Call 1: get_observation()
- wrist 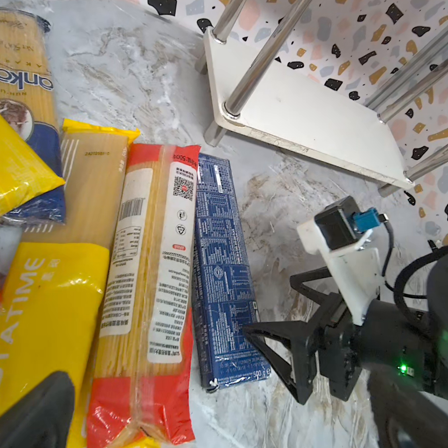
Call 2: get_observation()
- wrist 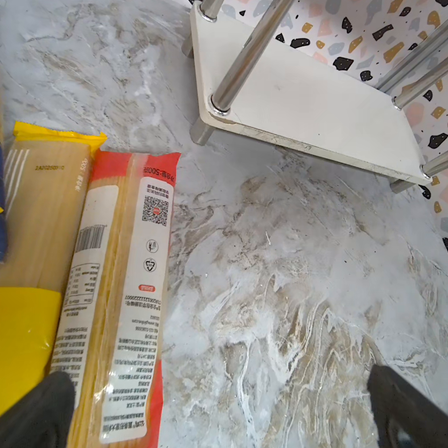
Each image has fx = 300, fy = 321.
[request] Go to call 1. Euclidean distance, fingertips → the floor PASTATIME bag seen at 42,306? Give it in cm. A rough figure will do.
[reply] roughly 21 cm
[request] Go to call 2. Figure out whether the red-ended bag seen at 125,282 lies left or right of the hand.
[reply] left
